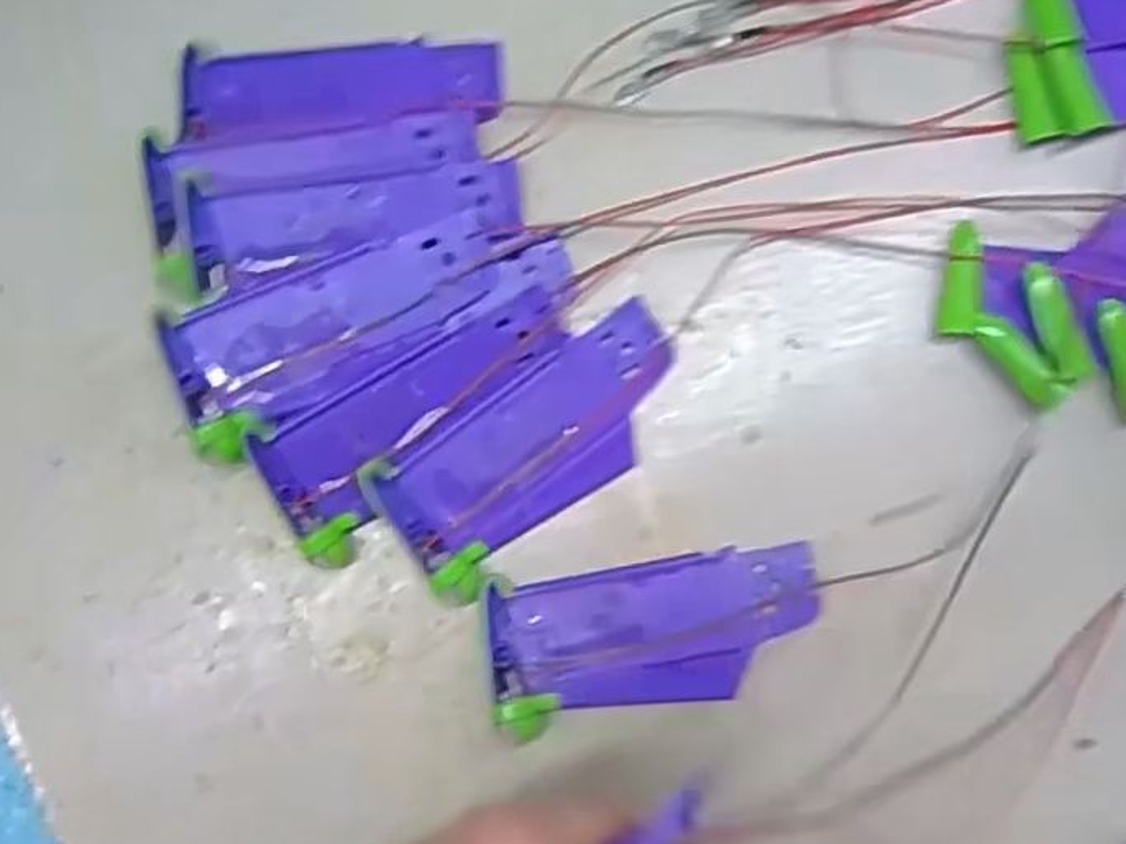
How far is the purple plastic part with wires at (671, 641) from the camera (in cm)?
27.4
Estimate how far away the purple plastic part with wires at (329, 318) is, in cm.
27.4
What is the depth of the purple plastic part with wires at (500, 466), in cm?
27.4
